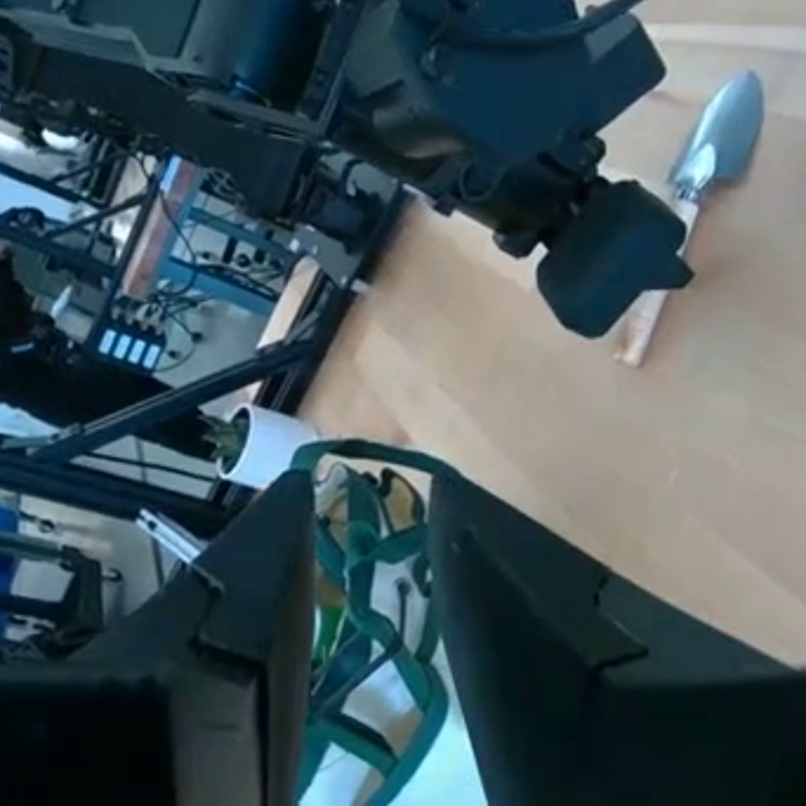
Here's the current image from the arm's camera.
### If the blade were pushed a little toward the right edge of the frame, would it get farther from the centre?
Yes.

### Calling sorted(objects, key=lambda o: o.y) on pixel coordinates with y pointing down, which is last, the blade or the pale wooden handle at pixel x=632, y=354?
The pale wooden handle.

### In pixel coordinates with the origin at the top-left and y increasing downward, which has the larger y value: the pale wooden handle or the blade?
The pale wooden handle.

